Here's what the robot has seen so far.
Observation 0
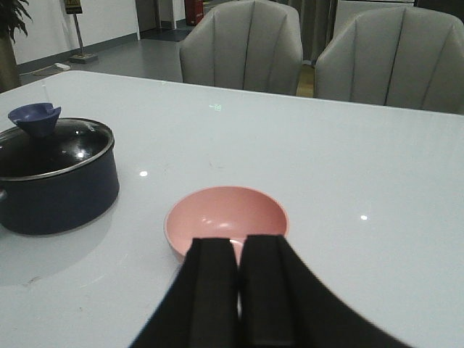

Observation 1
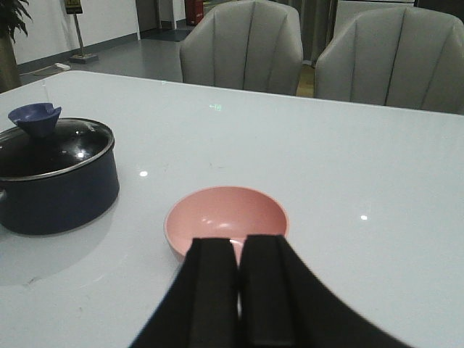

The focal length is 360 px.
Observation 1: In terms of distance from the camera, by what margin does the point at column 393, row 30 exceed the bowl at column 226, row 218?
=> 715 millimetres
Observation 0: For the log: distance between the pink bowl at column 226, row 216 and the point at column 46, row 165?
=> 222 millimetres
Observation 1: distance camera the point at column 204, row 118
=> 776 millimetres
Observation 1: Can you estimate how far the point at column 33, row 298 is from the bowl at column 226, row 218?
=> 222 millimetres
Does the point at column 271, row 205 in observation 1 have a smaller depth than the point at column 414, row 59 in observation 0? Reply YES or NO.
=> YES
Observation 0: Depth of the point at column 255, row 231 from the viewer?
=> 433 millimetres
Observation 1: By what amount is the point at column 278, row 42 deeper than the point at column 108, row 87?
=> 311 millimetres
